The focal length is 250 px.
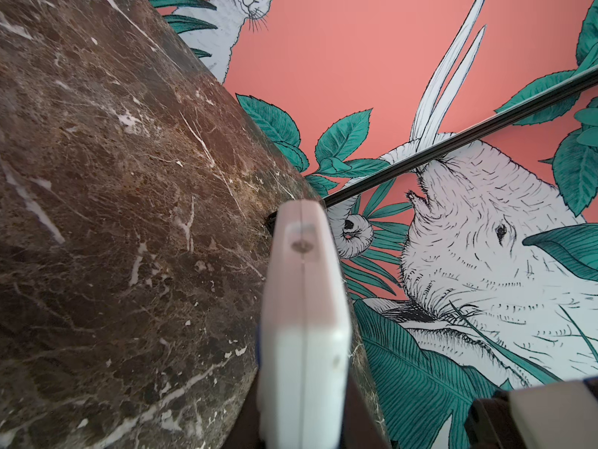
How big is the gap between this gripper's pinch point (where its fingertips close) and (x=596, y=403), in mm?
89

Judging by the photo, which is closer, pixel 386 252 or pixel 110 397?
pixel 110 397

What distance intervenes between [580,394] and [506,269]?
2.619 ft

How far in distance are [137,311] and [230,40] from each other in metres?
0.481

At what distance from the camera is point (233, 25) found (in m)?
0.458

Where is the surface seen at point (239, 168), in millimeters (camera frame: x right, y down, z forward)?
(-105, -92, 443)

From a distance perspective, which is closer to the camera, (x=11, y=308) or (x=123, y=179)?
(x=11, y=308)

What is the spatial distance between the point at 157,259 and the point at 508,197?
0.925 meters

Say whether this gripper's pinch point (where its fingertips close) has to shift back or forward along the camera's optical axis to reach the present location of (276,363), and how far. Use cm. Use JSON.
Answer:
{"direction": "back", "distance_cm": 5.1}

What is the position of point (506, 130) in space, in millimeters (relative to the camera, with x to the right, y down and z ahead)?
(682, -290, 811)

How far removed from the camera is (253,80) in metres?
0.555

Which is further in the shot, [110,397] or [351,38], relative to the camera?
[351,38]

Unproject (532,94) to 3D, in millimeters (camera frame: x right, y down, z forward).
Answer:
(733, -382, 770)

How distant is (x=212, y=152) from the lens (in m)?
0.385

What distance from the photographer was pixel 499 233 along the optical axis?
73.2cm

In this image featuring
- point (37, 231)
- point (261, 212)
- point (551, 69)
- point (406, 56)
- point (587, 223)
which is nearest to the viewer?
point (37, 231)

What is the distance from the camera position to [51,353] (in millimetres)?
155

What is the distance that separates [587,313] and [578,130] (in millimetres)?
485

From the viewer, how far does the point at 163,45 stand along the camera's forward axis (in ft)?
1.203

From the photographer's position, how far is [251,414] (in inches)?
2.58

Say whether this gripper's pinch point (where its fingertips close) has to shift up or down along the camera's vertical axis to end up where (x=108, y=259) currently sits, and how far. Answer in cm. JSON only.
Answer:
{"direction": "up", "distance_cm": 2.2}

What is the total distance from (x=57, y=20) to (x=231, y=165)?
239 mm

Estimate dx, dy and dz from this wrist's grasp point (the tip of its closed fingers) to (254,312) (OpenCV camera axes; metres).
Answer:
(-0.060, 0.062, 0.246)

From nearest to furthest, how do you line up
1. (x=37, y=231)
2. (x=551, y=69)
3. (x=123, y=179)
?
(x=37, y=231)
(x=123, y=179)
(x=551, y=69)

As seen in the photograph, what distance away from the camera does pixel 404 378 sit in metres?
0.734

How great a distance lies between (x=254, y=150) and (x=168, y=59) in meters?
0.207

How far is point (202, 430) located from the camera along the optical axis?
22.2 centimetres
